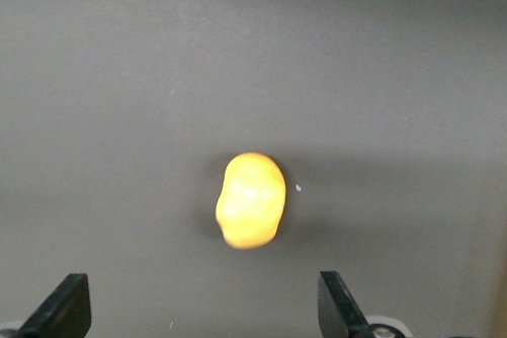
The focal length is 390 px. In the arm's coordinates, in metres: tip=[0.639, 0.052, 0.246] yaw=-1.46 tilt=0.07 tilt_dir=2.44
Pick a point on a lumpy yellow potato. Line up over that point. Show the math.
Lumpy yellow potato: at (250, 205)
Where the gripper would land: (230, 184)
Offset right in the image ≈ 0.019 m
Offset up in the image ≈ -0.019 m
Image right, in the arm's axes = (cos(yaw), sin(yaw)) = (cos(-1.46), sin(-1.46)) = (0.111, -0.994)
Image up, in the arm's axes = (-sin(yaw), cos(yaw)) = (0.994, 0.111)
Move = offset right × image right + offset up × image up = 0.019 × (0.111, -0.994) + (-0.019) × (0.994, 0.111) = (-0.017, -0.021) m
Target = tip + move = (0.639, 0.052) + (-0.017, -0.021) = (0.622, 0.031) m
Length of the move = √((-0.017)² + (-0.021)²) = 0.027 m
Lined up to begin with (within 0.02 m)? 0.027 ≥ 0.02, so no
